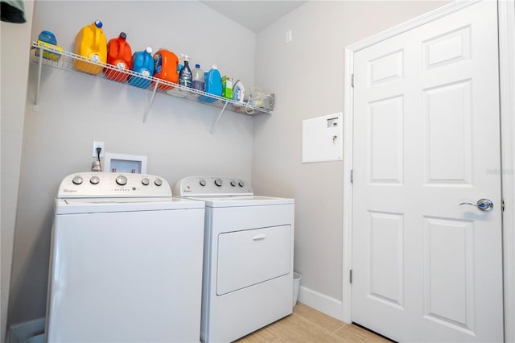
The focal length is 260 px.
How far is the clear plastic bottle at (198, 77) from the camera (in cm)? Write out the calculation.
Opposite edges: (198, 64), (197, 90)
Actual size ≈ 21.7 cm
Apparent size = √((198 - 197)² + (90 - 64)²) = 26 px
Depth = focal length · actual size / apparent size = 260 · 21.7 / 26 = 217.0 cm
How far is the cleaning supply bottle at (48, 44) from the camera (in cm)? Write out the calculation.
Opposite edges: (51, 31), (44, 58)
Actual size ≈ 16.4 cm
Apparent size = √((51 - 44)² + (58 - 31)²) = 28 px
Depth = focal length · actual size / apparent size = 260 · 16.4 / 28 = 152.3 cm
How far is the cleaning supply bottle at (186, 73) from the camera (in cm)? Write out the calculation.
Opposite edges: (185, 55), (185, 87)
Actual size ≈ 24.8 cm
Apparent size = 87 - 55 = 32 px
Depth = focal length · actual size / apparent size = 260 · 24.8 / 32 = 201.5 cm
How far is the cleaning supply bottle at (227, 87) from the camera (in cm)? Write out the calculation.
Opposite edges: (226, 75), (227, 98)
Actual size ≈ 20.6 cm
Apparent size = √((227 - 226)² + (98 - 75)²) = 23 px
Depth = focal length · actual size / apparent size = 260 · 20.6 / 23 = 232.9 cm
